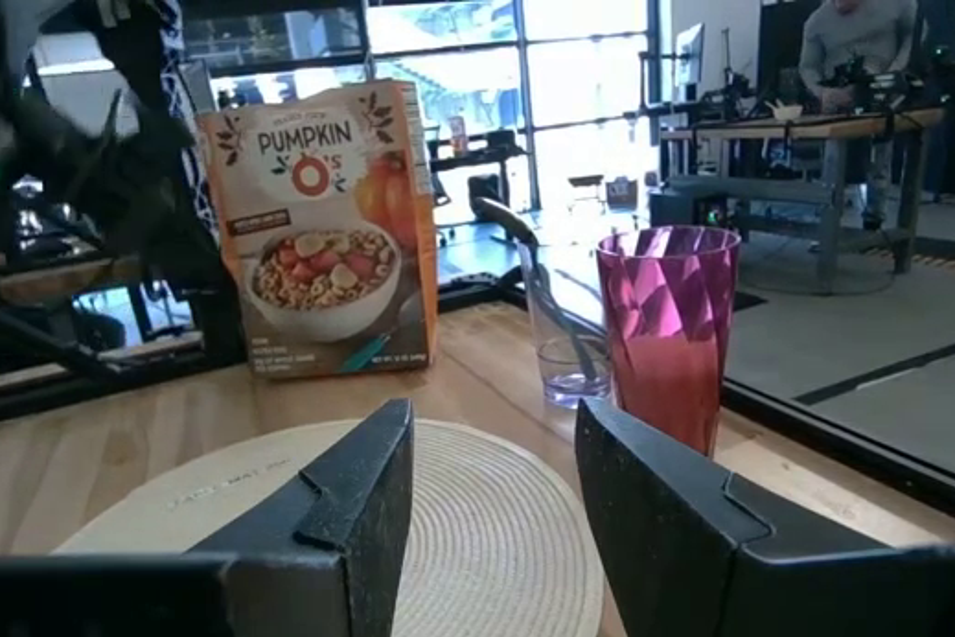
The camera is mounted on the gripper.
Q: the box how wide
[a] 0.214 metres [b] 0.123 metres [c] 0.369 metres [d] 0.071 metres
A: [a]
